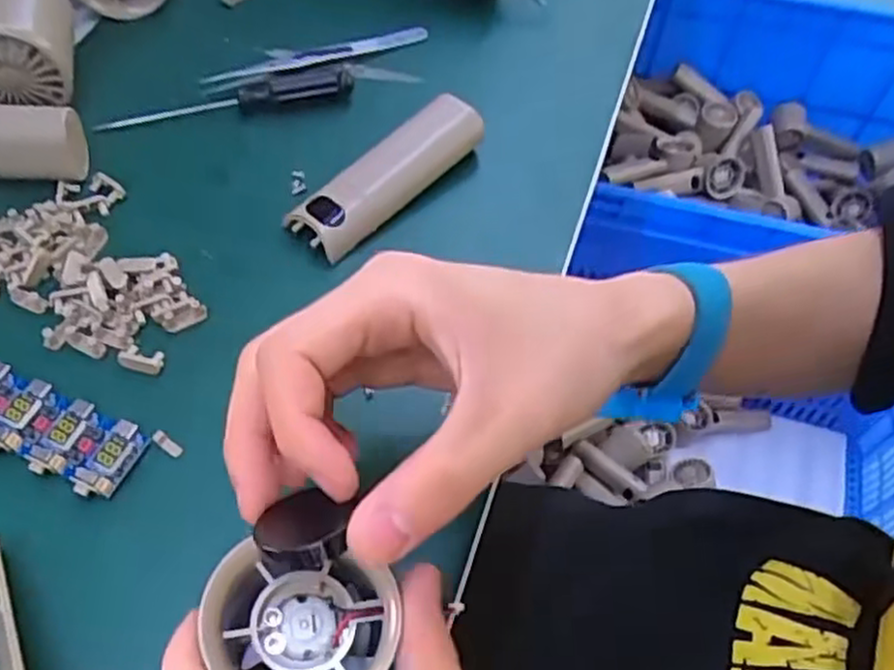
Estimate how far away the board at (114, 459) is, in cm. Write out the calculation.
Edge pixels: (133, 423), (83, 497)
True size parallel to the image plane ~ 3.4 cm
Size in the image = sqrt((133 - 83)**2 + (497 - 423)**2) = 89 px
Focal length ~ 740 px
Distance = focal length * true size / size in the image = 740 * 3.4 / 89 = 28.3 cm
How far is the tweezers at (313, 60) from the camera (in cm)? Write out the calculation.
Edge pixels: (199, 82), (428, 33)
True size parallel to the image plane ~ 13.0 cm
Size in the image = sqrt((428 - 199)**2 + (82 - 33)**2) = 234 px
Distance = focal length * true size / size in the image = 740 * 13.0 / 234 = 41.1 cm
